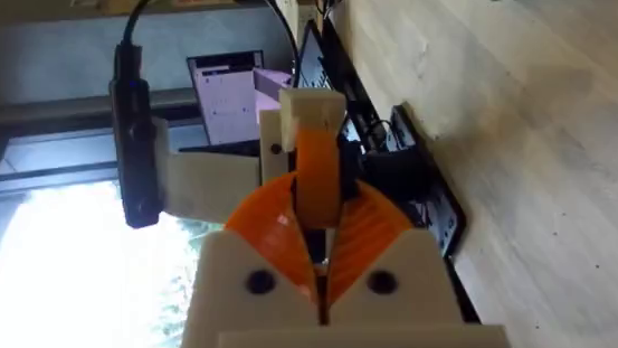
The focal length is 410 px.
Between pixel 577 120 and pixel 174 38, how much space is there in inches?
119.54

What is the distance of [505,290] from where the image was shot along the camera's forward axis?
0.36 metres

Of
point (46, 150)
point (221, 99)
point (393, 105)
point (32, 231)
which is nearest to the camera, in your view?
point (393, 105)

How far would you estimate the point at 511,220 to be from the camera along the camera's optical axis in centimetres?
34.2

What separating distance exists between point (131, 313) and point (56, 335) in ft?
1.34

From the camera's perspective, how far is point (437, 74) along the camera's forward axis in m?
0.45

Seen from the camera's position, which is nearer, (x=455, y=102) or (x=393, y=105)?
(x=455, y=102)

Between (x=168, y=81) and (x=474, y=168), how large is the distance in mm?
2979

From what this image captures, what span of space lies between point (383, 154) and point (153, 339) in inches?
96.83

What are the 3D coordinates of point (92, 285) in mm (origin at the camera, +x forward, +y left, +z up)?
(2548, 1346, -695)

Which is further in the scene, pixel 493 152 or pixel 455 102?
pixel 455 102

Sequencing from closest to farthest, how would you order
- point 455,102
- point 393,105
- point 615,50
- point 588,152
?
1. point 615,50
2. point 588,152
3. point 455,102
4. point 393,105

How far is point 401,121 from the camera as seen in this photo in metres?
0.53

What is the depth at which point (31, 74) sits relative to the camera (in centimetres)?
277.5

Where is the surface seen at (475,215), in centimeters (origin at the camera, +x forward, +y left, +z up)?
(39.3, -16.1, -4.0)

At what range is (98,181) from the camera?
111.76 inches

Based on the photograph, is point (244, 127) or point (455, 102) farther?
point (244, 127)

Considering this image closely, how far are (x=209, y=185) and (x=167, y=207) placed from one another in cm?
4.3

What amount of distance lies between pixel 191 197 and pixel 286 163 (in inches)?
3.72

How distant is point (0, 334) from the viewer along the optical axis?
2339mm

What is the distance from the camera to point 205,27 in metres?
2.94

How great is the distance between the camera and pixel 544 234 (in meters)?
0.30

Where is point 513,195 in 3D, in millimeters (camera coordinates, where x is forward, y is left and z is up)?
(336, -169, -18)
